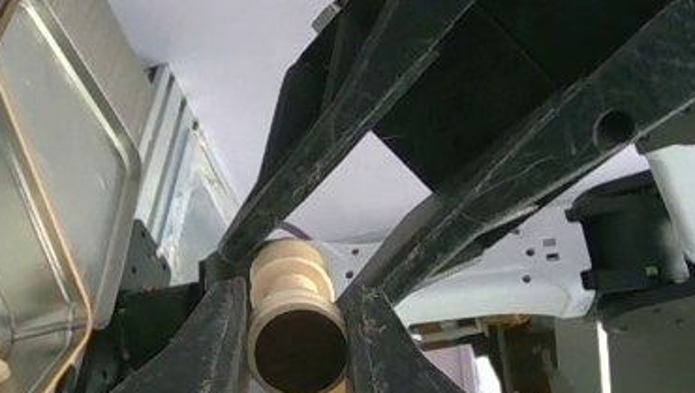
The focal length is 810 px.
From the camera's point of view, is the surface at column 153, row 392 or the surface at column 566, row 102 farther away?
surface at column 566, row 102
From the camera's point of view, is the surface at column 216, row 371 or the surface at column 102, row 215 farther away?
surface at column 102, row 215
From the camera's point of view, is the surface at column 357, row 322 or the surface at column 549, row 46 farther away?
surface at column 549, row 46
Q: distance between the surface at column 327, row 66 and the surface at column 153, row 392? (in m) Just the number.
0.147
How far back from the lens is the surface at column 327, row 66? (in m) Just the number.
0.225
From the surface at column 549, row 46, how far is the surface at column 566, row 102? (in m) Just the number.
0.019
